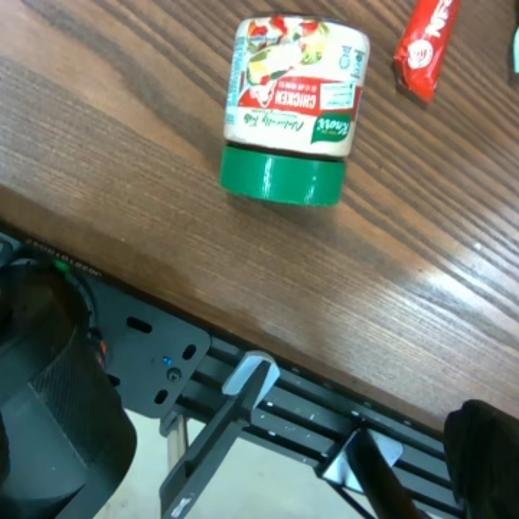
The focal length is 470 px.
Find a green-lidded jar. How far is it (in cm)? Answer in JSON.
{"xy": [300, 56], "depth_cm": 20.8}
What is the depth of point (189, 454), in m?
0.302
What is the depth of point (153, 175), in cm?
27.7
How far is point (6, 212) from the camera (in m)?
0.271
